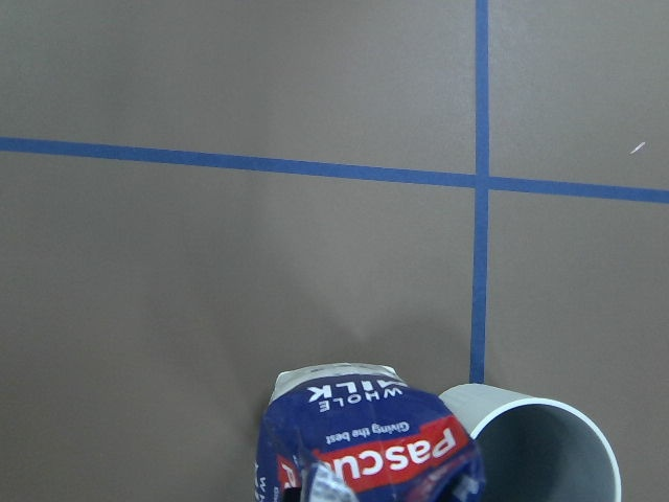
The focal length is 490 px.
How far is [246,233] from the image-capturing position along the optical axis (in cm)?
34.4

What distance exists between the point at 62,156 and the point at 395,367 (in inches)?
10.96

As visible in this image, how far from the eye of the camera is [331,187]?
35.2 centimetres

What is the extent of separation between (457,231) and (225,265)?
0.167 m

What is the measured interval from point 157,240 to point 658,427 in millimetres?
376

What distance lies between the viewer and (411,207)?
35.3 cm

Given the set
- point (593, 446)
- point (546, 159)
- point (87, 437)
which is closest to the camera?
point (593, 446)

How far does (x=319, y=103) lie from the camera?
360 mm

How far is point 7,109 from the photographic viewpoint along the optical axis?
34.7 cm

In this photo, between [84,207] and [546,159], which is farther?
[546,159]

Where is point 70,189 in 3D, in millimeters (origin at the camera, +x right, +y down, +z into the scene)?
(-186, -45, 342)

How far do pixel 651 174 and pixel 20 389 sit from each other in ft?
1.558

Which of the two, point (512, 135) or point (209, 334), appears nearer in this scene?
point (209, 334)

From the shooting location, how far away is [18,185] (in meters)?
0.340

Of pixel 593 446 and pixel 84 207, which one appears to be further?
pixel 84 207

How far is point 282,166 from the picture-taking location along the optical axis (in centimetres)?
35.2

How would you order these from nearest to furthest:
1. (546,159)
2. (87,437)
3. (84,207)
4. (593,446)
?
(593,446)
(87,437)
(84,207)
(546,159)

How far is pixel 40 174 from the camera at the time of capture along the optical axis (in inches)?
13.46

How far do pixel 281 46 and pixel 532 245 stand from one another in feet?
0.777

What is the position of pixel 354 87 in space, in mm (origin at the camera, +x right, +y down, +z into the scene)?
(15, -124, 363)

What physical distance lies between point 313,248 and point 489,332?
0.138m

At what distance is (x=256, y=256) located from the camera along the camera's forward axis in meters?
0.342

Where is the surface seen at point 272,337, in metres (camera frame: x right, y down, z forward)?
(-0.043, 0.057, 0.335)
